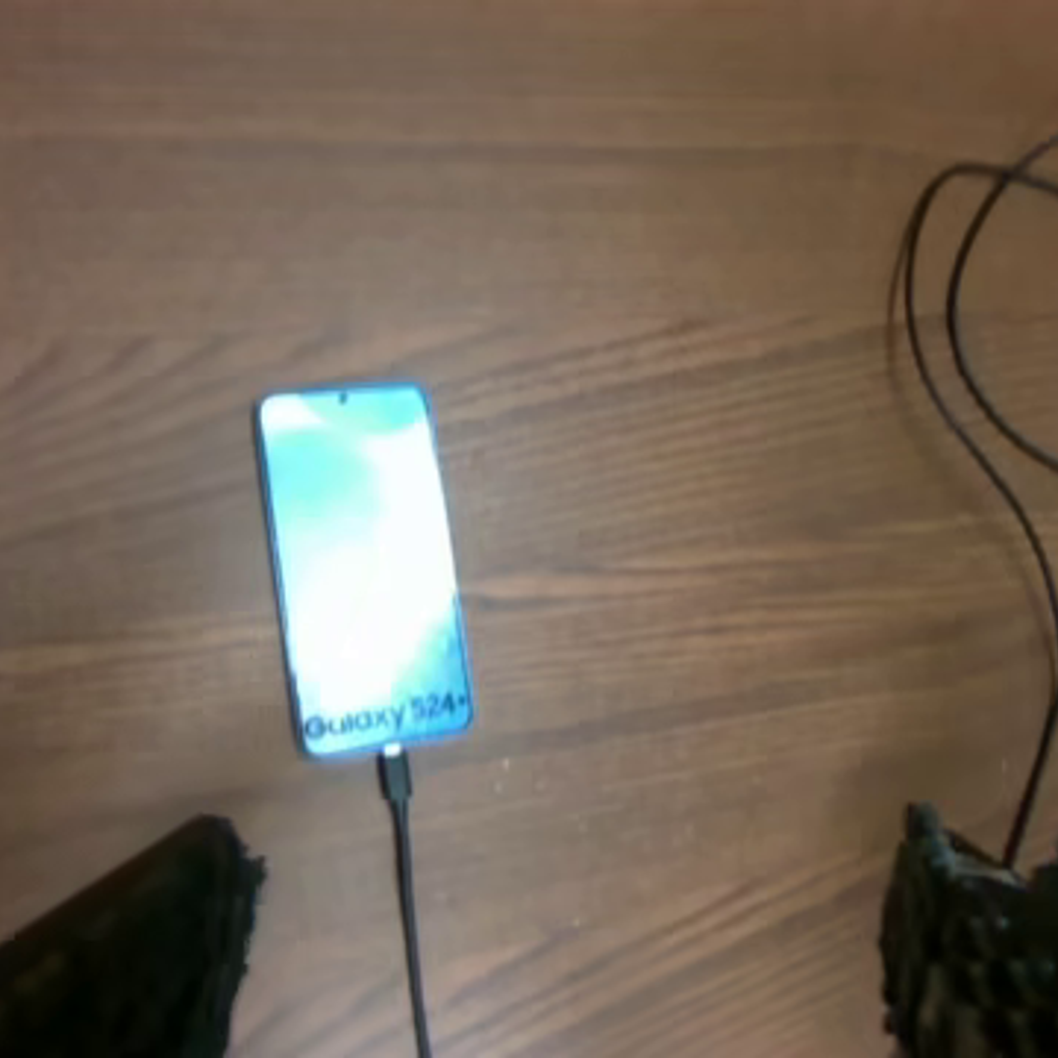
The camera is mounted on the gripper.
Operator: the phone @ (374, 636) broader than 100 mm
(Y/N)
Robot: N.
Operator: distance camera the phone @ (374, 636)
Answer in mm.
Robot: 411 mm.
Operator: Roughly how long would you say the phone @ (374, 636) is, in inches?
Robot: 6.1 in.
